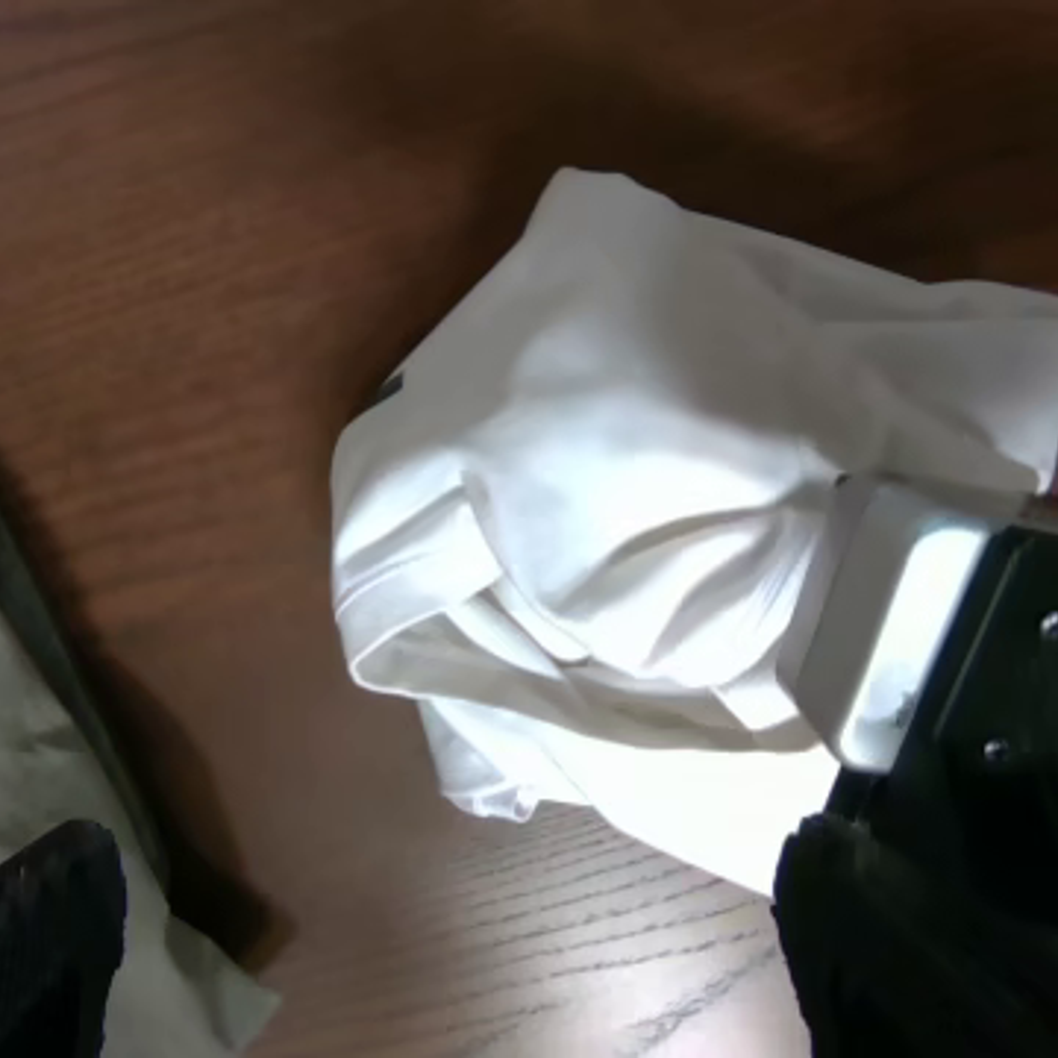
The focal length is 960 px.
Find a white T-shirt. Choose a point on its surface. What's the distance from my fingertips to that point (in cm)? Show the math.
Where the fingertips would meet: pixel (443, 867), depth ≈ 9.5 cm
White T-shirt: pixel (677, 365), depth ≈ 23.6 cm
Forward = object depth - fingertip depth = 23.6 - 9.5 = 14.1 cm
Right of the fingertips ≈ 5.6 cm
Down from the fingertips ≈ -7.4 cm
Straight-line distance = √(forward² + right² + down²) = √(14.1² + 5.6² + (-7.4)²) = 16.9 cm
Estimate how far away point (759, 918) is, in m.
0.342
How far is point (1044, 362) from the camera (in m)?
0.283
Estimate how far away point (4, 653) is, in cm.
30.1
